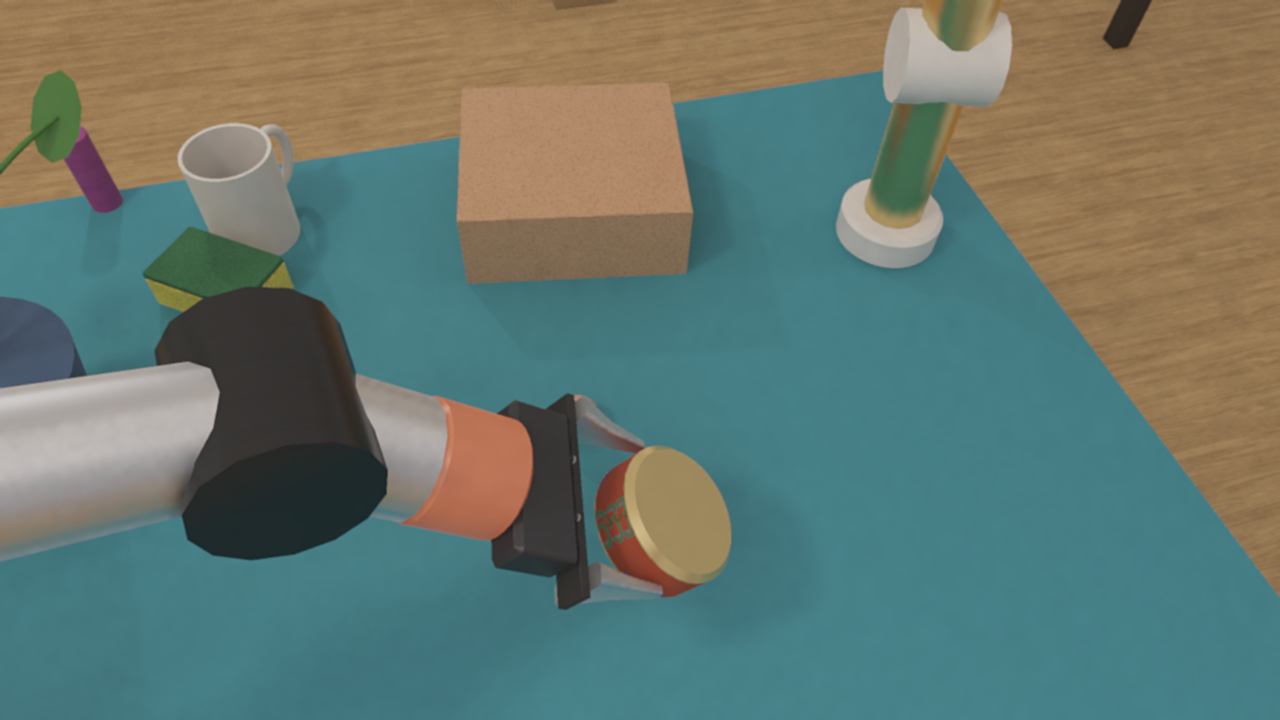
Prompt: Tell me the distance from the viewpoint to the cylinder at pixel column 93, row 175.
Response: 84.0 centimetres

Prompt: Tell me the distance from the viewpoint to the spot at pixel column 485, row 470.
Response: 43.5 centimetres

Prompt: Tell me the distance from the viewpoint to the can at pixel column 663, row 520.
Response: 52.0 centimetres

